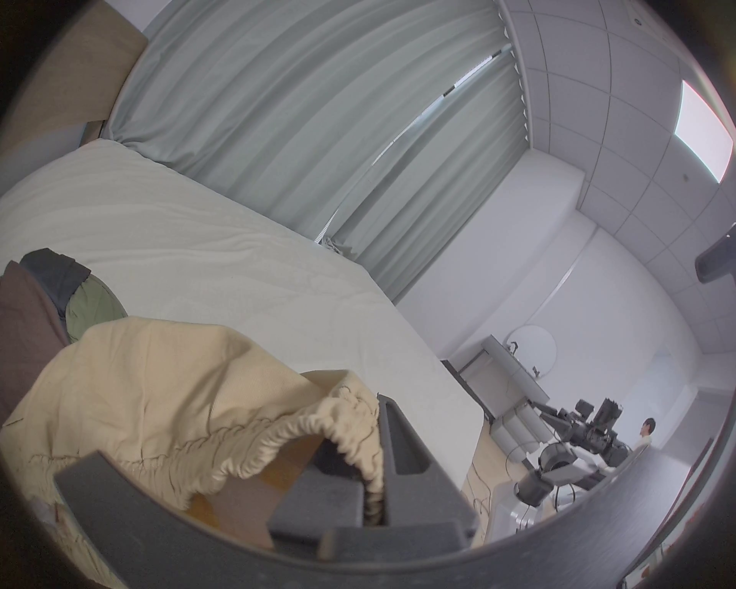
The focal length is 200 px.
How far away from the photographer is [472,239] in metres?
2.029

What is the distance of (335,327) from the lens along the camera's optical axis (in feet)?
2.125

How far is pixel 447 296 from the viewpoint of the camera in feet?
6.895

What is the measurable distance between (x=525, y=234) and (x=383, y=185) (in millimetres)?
1646

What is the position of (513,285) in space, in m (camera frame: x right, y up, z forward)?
(1.722, 0.113, 2.027)

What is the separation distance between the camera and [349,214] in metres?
1.354

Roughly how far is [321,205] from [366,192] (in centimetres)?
32.8

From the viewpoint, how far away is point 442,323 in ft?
6.855

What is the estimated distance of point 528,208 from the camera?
68.09 inches

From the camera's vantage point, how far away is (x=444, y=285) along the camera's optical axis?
6.991ft

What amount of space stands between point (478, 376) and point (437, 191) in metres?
2.234

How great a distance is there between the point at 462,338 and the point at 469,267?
84.1cm

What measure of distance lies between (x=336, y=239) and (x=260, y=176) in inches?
27.40

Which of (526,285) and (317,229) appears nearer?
(317,229)

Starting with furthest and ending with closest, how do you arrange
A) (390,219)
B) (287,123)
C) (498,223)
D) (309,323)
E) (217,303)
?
(498,223) → (390,219) → (287,123) → (309,323) → (217,303)

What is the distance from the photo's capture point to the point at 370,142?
3.428 ft

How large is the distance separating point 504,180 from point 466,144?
984mm

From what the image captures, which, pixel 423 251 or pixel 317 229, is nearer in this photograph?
pixel 317 229

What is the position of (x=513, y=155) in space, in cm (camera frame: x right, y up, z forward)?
(168.5, 162.0, 167.6)

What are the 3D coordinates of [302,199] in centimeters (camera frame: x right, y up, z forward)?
(-40.3, 59.0, 111.5)

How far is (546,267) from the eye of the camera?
6.577 ft

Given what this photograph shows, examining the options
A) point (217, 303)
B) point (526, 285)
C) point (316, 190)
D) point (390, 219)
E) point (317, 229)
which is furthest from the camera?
point (526, 285)

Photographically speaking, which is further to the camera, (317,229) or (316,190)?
(317,229)
